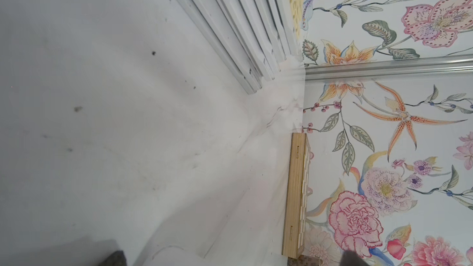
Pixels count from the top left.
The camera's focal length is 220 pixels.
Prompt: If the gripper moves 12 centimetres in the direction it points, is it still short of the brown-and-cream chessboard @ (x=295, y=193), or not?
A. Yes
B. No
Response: A

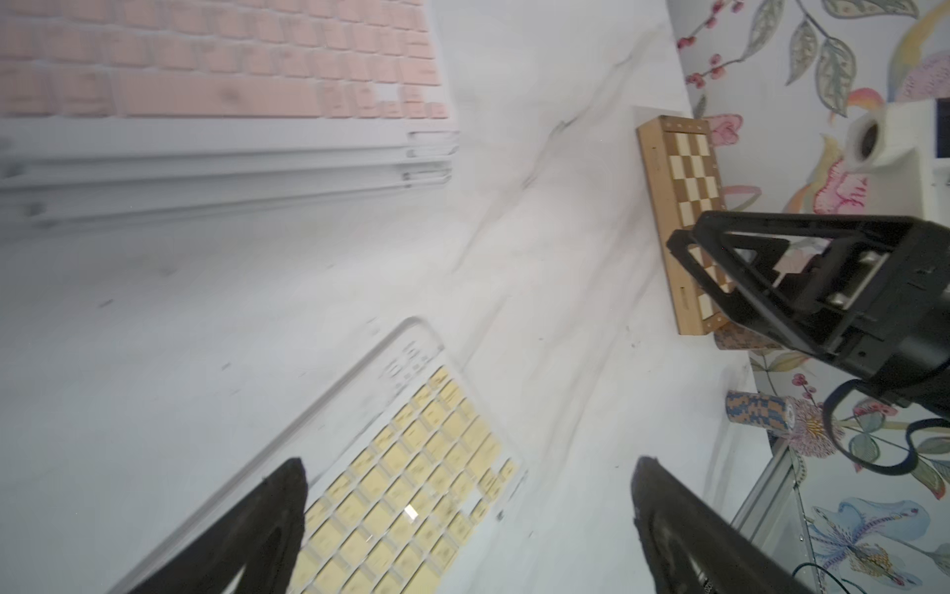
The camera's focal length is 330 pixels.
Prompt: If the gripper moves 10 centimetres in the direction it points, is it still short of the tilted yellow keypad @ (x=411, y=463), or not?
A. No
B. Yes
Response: A

